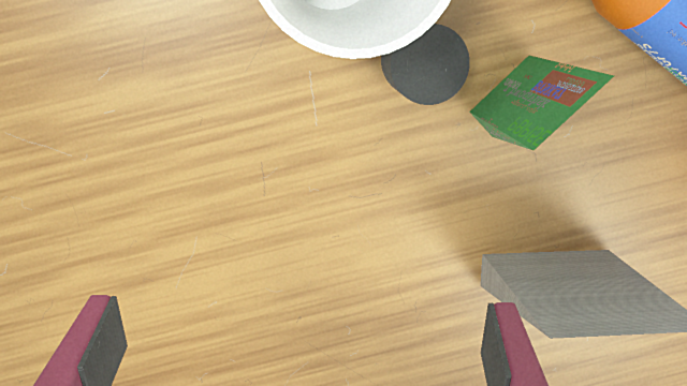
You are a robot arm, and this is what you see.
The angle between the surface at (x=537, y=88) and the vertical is 0 degrees.
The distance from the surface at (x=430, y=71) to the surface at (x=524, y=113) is 2 inches.
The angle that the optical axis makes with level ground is 73 degrees.
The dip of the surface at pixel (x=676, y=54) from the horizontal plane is 57 degrees.
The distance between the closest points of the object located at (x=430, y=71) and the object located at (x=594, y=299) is 4 inches.
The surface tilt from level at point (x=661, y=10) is 29 degrees.
